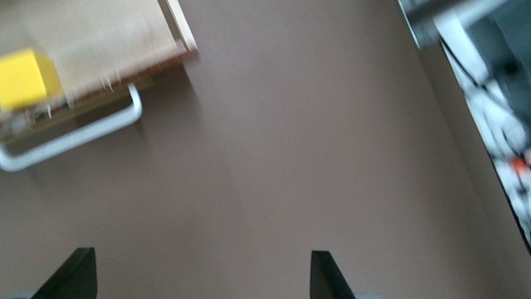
So is the handle seen at column 11, row 163 left of the fingers, or right of them? Use a full sentence. The handle seen at column 11, row 163 is positioned to the gripper's left.
Are my finger tips less than 6 in off from the yellow block seen at column 24, row 77? nope
what's the forward distance to the handle seen at column 11, row 163 from the fingertips along the tool axis
Use a full sentence. In the pointing direction, the distance still to close between the jaws and the handle seen at column 11, row 163 is 8.5 in.
